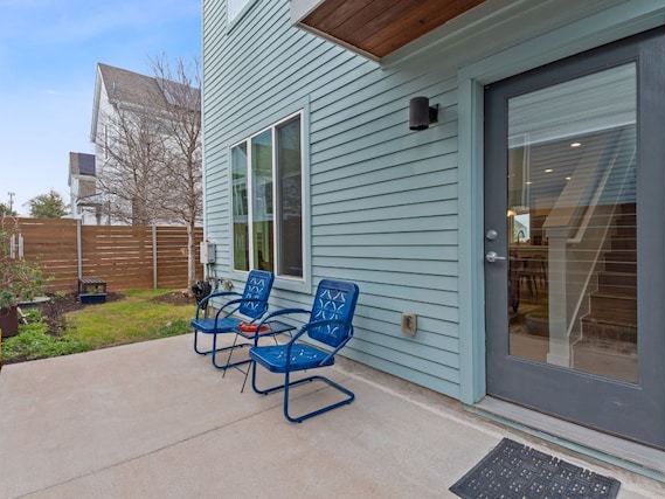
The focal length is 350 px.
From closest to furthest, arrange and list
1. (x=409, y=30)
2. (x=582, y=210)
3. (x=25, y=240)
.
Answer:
(x=582, y=210) → (x=409, y=30) → (x=25, y=240)

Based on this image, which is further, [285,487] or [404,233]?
[404,233]

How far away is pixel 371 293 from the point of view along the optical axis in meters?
3.03

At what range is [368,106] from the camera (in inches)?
118

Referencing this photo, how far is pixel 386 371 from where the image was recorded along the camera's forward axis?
2881 mm

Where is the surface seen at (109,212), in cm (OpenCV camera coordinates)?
(-691, -116, 1088)

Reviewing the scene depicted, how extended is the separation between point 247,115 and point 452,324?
393 cm

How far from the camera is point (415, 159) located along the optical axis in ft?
8.61

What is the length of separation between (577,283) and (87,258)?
29.8 ft

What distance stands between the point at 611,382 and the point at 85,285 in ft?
27.6

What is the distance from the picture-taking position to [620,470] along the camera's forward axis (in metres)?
1.71

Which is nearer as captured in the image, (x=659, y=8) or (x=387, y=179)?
(x=659, y=8)

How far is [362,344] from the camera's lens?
10.2 feet

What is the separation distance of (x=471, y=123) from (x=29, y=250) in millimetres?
8614

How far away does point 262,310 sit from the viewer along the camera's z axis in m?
3.83

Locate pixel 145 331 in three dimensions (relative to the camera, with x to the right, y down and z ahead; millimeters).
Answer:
(-2579, 1128, 4843)

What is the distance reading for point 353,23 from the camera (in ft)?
8.00

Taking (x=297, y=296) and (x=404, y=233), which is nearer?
(x=404, y=233)

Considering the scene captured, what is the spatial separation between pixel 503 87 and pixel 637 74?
2.24ft

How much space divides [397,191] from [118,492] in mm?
2494

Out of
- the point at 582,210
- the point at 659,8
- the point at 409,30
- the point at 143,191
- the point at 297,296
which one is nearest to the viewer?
the point at 659,8

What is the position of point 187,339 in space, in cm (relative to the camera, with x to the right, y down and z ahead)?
(-182, 113, 439)

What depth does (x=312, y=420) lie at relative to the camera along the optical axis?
2.35 metres
